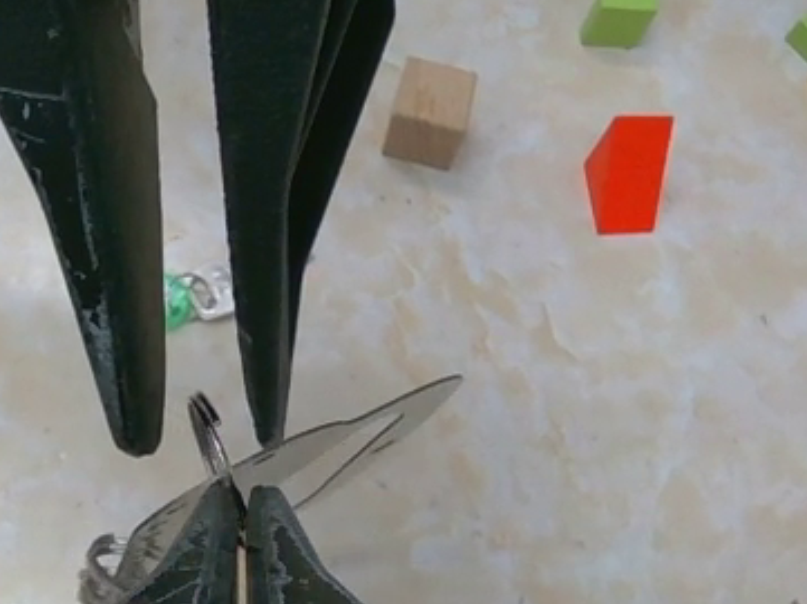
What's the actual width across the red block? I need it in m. 0.032 m
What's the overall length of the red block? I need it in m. 0.048 m
